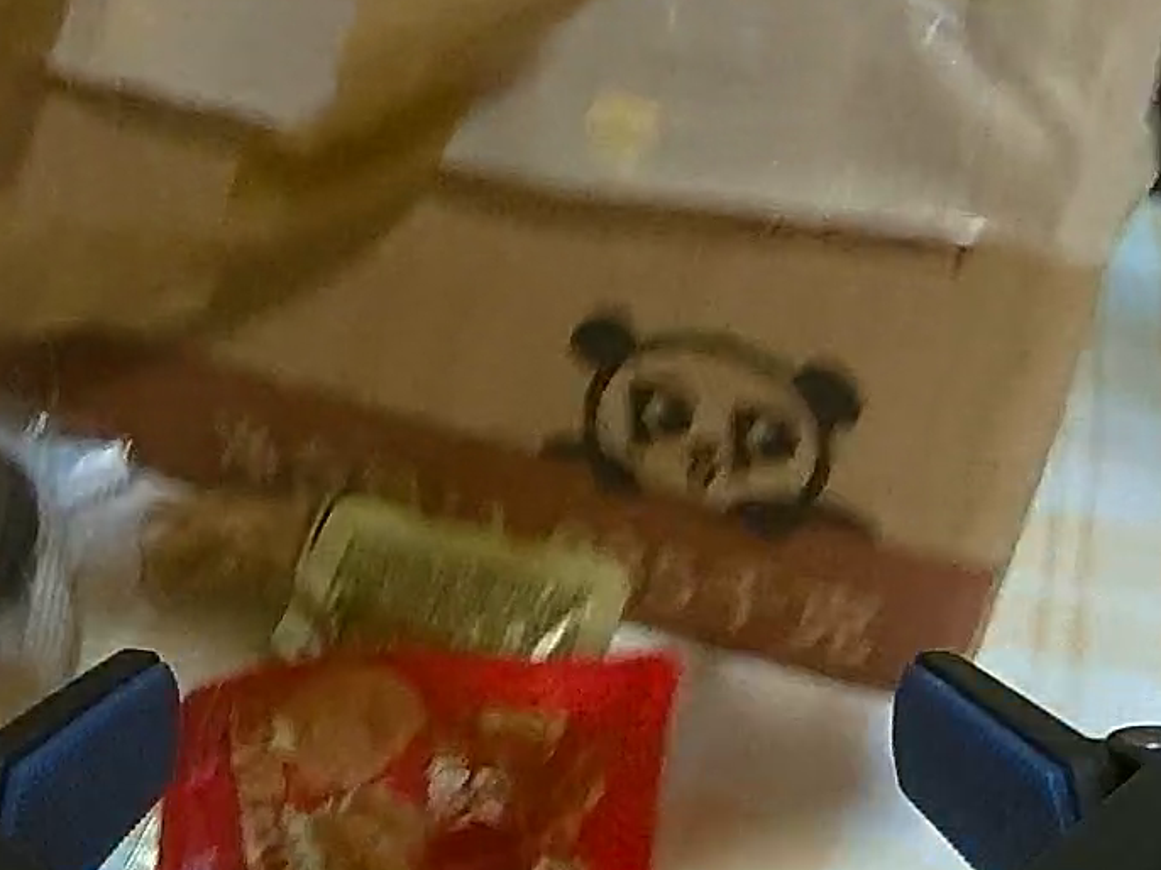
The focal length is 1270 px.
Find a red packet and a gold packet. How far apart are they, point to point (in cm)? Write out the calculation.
Red packet: at (351, 803), depth ≈ 16.0 cm
Gold packet: at (388, 572), depth ≈ 22.6 cm
Gap across the image ≈ 2.0 cm
Depth gap = 22.6 - 16.0 = 6.6 cm
Straight-line distance = √(gap across the image² + depth gap²) = √(2.0² + 6.6²) = 6.9 cm
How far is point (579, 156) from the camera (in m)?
0.174
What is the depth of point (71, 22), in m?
0.200
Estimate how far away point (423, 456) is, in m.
0.223
